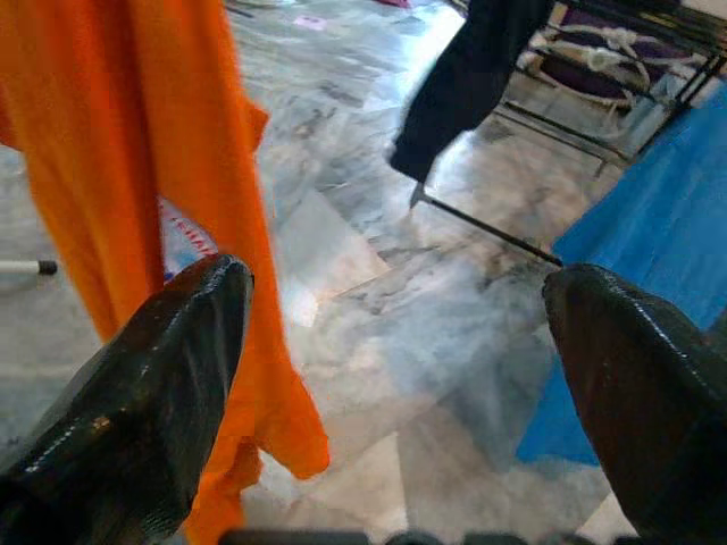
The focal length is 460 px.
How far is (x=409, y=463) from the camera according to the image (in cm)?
75.5

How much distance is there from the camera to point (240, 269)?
9.6cm

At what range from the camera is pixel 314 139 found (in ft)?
4.262

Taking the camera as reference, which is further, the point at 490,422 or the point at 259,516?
the point at 490,422

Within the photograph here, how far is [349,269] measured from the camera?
1.002m

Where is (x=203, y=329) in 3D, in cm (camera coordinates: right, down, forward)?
(-2.6, 1.0, 7.4)

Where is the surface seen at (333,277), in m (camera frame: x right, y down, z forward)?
(-0.067, 0.019, 0.979)

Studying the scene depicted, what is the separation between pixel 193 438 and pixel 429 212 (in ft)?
3.730

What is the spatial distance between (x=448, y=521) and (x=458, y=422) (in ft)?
0.538

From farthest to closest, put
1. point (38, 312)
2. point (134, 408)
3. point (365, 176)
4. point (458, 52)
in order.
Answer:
point (365, 176), point (38, 312), point (458, 52), point (134, 408)

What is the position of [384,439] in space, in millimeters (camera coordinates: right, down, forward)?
(33, 289, 775)

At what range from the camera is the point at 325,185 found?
117.2 cm

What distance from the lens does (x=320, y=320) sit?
90.4cm

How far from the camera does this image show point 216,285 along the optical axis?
0.082 meters

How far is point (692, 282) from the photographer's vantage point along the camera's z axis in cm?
55.4

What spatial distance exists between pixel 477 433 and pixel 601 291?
0.799m

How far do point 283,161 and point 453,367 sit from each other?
27.04 inches

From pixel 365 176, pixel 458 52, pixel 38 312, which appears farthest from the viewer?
pixel 365 176

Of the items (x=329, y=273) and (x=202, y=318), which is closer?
(x=202, y=318)

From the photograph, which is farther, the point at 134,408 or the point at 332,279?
the point at 332,279

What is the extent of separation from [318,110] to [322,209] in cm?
45.1

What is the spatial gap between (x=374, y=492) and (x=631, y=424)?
0.725 meters

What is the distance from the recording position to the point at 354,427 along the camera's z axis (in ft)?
2.561
